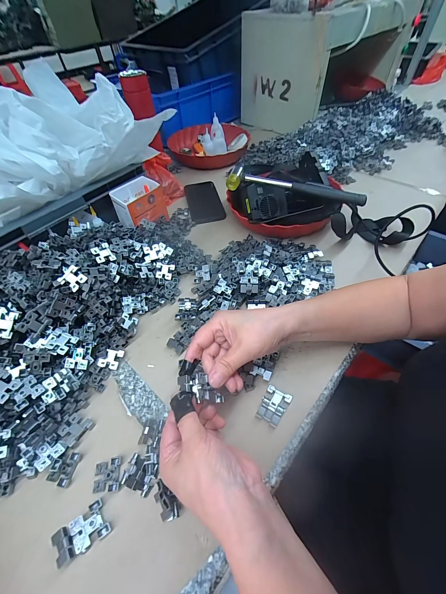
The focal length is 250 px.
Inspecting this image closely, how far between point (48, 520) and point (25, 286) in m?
0.273

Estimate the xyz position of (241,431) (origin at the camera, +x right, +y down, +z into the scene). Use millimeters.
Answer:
(23, 164, 307)

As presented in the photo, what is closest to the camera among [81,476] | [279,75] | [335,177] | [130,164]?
[81,476]

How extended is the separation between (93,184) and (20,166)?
0.359 feet

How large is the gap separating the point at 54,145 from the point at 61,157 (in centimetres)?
1.8

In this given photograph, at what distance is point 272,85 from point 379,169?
46.0 cm

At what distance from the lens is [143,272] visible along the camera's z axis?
17.08 inches

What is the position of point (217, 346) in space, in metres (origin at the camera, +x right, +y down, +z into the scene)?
(-0.006, 0.057, 0.290)

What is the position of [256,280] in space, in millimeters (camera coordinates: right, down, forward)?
(54, -26, 409)

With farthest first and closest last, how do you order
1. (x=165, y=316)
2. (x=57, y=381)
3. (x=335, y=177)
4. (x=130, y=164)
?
(x=335, y=177) > (x=130, y=164) > (x=165, y=316) > (x=57, y=381)

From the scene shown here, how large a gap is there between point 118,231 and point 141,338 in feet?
0.635

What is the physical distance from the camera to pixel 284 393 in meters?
0.326

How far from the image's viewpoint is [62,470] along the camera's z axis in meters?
0.285

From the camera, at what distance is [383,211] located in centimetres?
62.9

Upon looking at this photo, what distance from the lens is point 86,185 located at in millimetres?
460

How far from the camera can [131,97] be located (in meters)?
0.611

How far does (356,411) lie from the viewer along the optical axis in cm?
37.3

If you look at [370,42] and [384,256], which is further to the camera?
[370,42]

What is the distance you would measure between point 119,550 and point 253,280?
35.3 cm

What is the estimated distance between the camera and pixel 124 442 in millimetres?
302

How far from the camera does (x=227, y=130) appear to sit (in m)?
0.815

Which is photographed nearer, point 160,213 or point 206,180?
point 160,213

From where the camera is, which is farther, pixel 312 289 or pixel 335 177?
pixel 335 177
